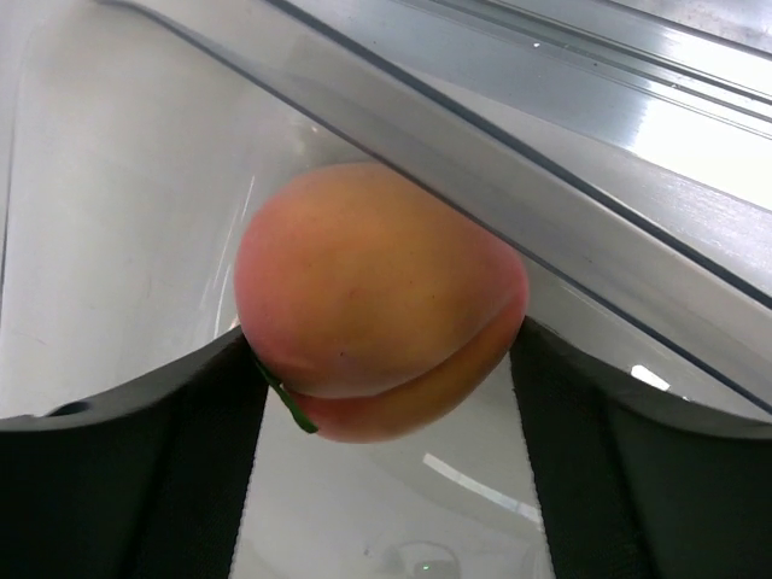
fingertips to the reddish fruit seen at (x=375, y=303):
1.7 inches.
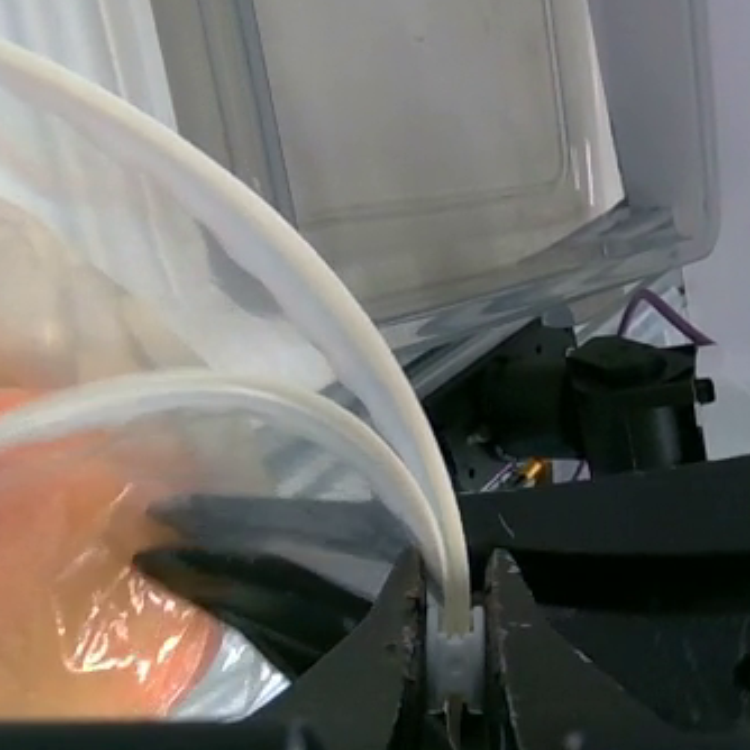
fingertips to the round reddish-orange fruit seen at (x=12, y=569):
4.0 inches.
